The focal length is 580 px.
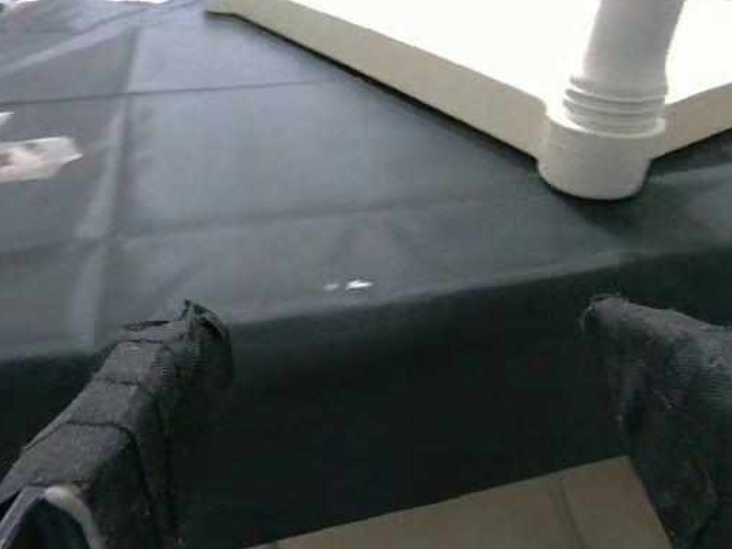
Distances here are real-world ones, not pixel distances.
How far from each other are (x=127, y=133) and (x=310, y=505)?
0.262 metres

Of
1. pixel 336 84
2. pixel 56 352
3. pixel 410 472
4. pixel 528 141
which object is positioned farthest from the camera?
pixel 336 84

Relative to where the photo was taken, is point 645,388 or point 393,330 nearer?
point 645,388

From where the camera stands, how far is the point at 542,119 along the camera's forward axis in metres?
0.296

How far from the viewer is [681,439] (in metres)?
0.077

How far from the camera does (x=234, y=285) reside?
23.8cm

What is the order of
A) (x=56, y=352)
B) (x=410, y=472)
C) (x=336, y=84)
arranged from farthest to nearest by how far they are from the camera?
1. (x=336, y=84)
2. (x=410, y=472)
3. (x=56, y=352)

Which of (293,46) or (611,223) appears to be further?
(293,46)

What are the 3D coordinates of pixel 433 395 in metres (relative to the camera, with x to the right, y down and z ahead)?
(0.026, 0.047, 0.225)

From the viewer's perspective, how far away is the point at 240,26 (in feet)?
1.969

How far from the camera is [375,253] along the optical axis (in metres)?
0.256

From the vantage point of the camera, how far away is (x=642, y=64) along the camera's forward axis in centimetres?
24.0

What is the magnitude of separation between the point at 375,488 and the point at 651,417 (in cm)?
17.4

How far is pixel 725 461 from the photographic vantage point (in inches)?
2.70

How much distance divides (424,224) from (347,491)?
0.123m

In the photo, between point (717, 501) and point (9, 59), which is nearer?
point (717, 501)

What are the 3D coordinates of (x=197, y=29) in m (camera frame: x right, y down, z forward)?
(-0.170, -0.248, 0.589)

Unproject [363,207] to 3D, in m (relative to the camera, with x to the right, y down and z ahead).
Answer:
(-0.002, -0.033, 0.290)

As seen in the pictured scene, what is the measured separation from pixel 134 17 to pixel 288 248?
511mm

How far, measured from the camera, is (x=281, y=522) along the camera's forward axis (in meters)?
0.237

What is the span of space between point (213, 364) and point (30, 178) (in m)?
0.282

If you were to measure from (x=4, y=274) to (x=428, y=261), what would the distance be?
7.05 inches

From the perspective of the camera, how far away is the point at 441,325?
0.219 m
